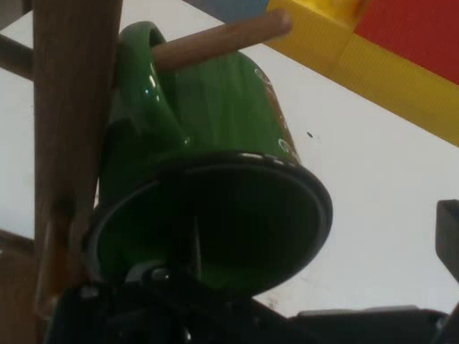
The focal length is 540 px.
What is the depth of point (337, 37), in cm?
92.3
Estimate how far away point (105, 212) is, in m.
0.18
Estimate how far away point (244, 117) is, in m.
0.19
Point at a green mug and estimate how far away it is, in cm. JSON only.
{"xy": [199, 146], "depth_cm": 17.7}
